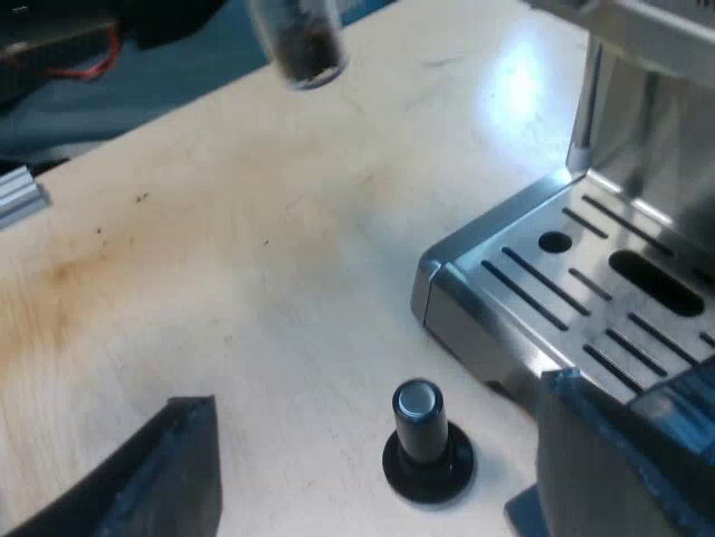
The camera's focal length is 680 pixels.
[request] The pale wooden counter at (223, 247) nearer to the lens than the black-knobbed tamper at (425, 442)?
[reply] No
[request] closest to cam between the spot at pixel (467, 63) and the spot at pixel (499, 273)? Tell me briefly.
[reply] That would be the spot at pixel (499, 273).
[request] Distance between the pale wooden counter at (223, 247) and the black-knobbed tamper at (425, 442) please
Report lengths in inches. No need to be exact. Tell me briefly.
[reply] The distance is about 10 inches.
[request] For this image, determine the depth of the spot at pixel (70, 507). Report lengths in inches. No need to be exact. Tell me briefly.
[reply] Approximately 3 inches.
